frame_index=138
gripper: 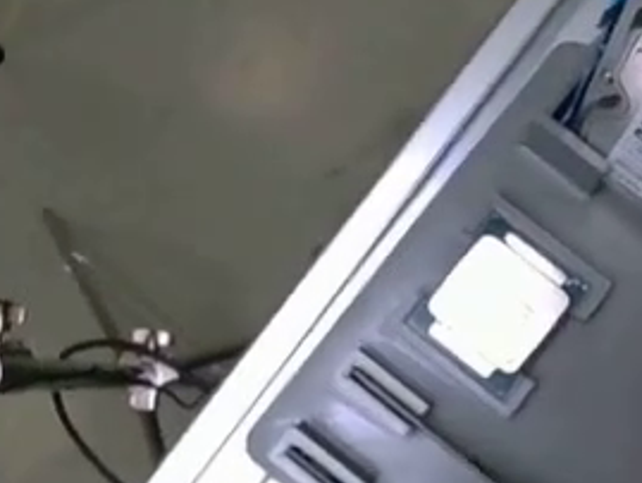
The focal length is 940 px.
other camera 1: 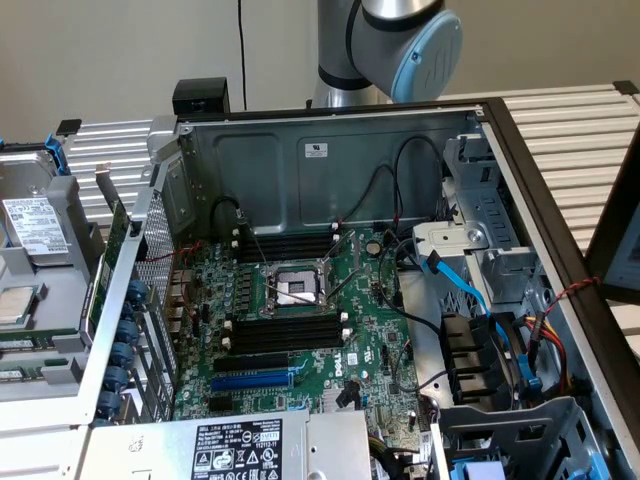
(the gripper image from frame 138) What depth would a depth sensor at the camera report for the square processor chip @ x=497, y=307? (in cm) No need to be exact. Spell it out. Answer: thirty-four centimetres
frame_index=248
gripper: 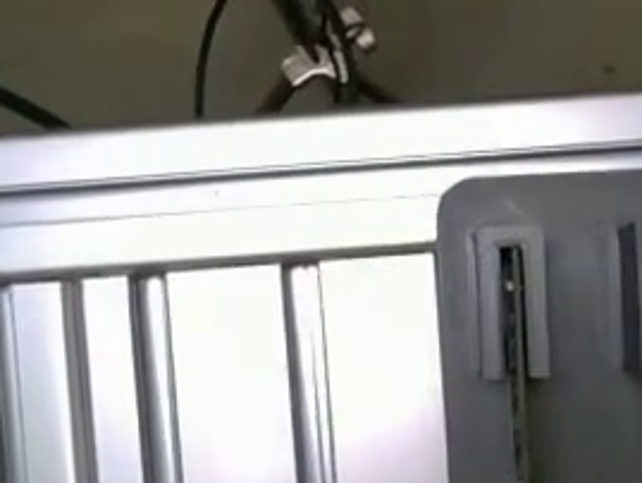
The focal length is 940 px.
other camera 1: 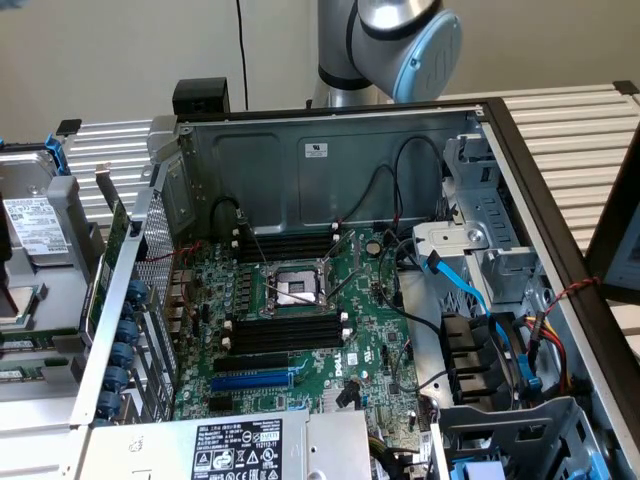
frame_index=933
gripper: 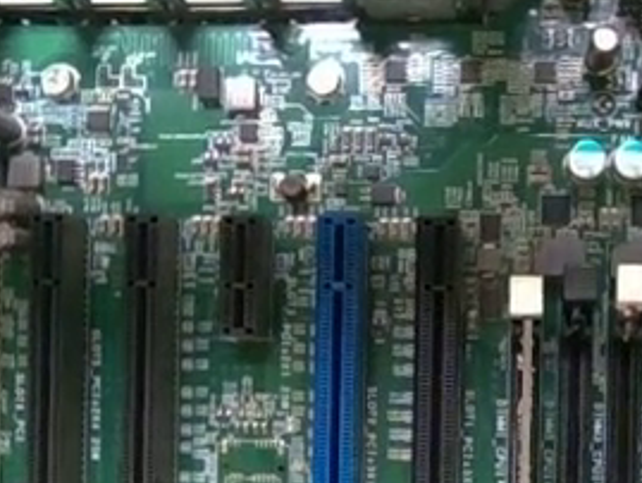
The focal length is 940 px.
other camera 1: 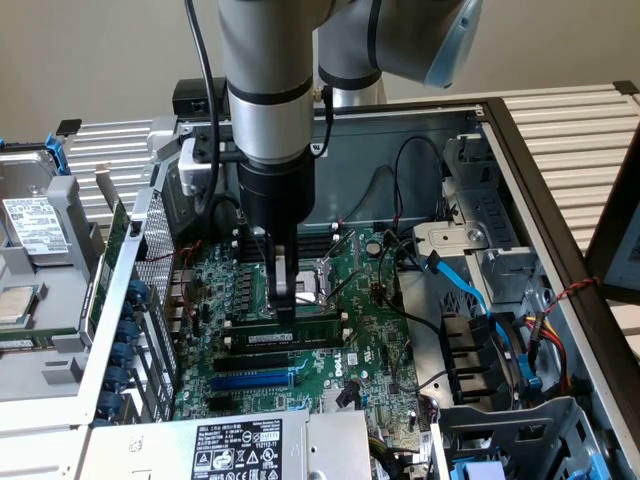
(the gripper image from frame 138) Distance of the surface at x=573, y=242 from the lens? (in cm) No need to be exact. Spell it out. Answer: thirty-six centimetres
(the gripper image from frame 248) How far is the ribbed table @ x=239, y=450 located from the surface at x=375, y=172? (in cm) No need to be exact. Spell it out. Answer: eight centimetres
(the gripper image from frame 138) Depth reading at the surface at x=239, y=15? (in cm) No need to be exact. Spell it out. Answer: one hundred thirty-three centimetres
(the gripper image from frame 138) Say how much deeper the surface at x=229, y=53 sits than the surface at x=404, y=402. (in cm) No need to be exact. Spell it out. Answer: ninety-nine centimetres
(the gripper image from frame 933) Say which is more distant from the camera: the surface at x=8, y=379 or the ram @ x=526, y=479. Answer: the surface at x=8, y=379
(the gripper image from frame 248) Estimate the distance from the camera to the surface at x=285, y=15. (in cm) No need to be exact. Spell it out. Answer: sixty-three centimetres
